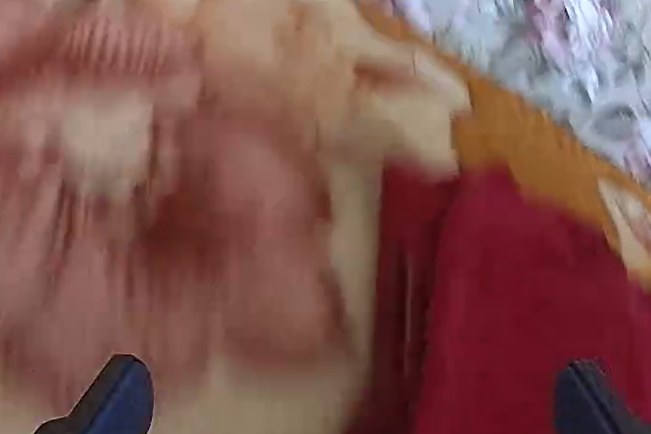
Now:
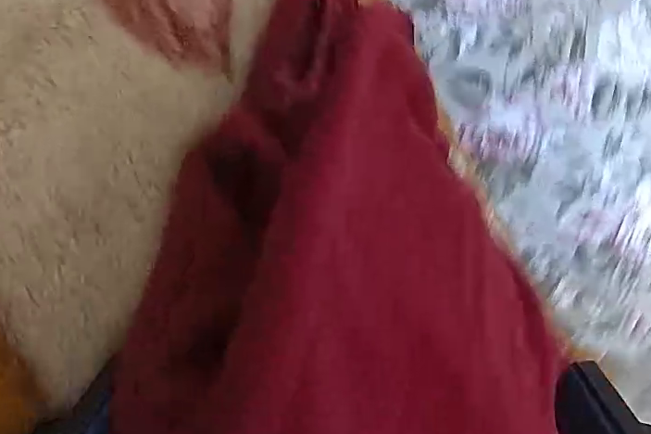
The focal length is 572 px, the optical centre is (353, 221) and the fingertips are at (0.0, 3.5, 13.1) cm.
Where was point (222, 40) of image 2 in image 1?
[338, 322]
